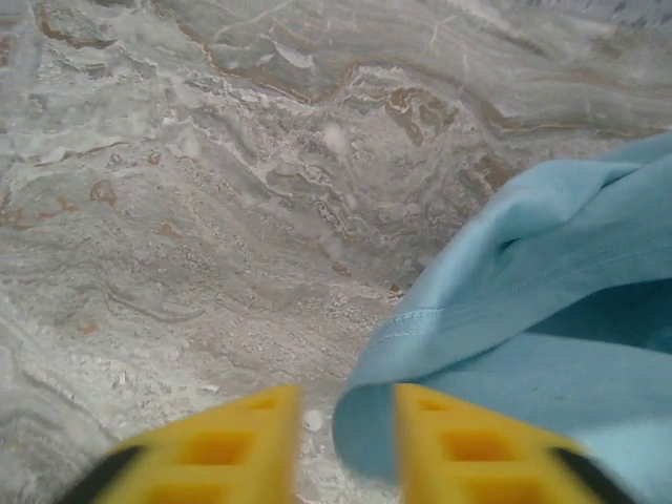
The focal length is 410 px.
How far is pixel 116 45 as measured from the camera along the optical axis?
0.859ft

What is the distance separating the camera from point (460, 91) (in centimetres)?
30.6

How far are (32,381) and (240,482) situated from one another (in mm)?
187

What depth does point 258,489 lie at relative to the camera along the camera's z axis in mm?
56

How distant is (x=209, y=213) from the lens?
0.234 m

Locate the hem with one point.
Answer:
(420, 317)

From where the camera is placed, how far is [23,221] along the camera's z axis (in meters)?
0.212

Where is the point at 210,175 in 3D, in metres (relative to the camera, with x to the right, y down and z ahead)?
(-0.077, -0.045, 0.242)

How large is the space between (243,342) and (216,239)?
0.194 ft

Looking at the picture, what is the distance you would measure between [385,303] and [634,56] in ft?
1.111

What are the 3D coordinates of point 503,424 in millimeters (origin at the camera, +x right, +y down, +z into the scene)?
(28, 30, 71)

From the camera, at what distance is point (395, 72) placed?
0.300 metres

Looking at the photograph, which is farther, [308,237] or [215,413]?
[308,237]

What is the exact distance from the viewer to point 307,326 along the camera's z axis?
0.223 meters

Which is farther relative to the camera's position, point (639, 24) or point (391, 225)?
point (639, 24)

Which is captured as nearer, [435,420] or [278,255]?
[435,420]

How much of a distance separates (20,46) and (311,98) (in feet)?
0.585

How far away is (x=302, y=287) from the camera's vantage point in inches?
9.05
